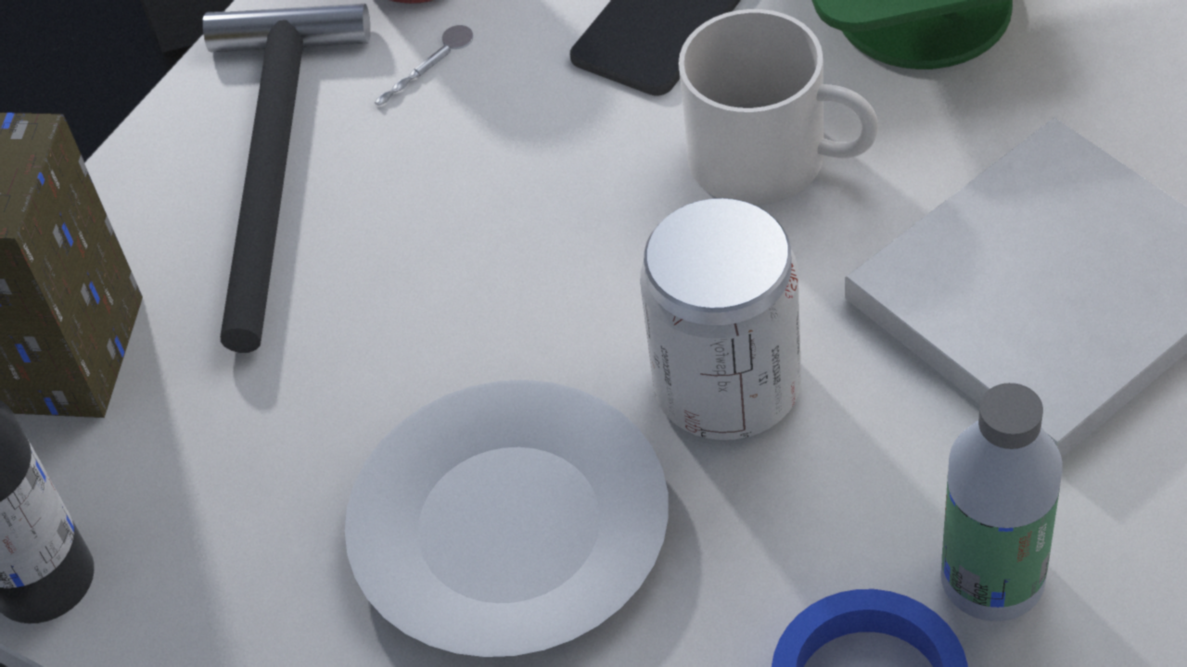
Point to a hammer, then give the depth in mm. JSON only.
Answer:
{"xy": [270, 140], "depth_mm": 1333}

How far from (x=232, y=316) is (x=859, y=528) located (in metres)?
0.397

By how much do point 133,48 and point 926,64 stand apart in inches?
65.21

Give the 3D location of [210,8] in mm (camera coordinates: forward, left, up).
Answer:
(2697, 500, 424)

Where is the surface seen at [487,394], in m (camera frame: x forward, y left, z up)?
(1.205, 0.062, -0.035)

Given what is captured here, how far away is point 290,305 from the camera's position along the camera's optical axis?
4.199 ft

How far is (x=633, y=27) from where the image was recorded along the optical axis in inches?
54.59

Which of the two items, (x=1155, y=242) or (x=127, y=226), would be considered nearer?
(x=1155, y=242)

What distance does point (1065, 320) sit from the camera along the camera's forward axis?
1.188 meters

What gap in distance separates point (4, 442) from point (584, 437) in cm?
32.3

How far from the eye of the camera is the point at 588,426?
1188 mm

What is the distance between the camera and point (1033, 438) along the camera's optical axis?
0.993 meters

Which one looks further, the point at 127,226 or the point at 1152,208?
the point at 127,226

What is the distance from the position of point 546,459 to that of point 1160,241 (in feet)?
1.257

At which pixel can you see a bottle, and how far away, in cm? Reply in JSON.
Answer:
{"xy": [1001, 507], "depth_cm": 101.3}

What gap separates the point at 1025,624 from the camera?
1.097 metres

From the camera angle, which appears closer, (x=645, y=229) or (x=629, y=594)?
(x=629, y=594)

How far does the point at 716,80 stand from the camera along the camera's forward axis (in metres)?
1.313

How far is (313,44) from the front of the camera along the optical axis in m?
1.406
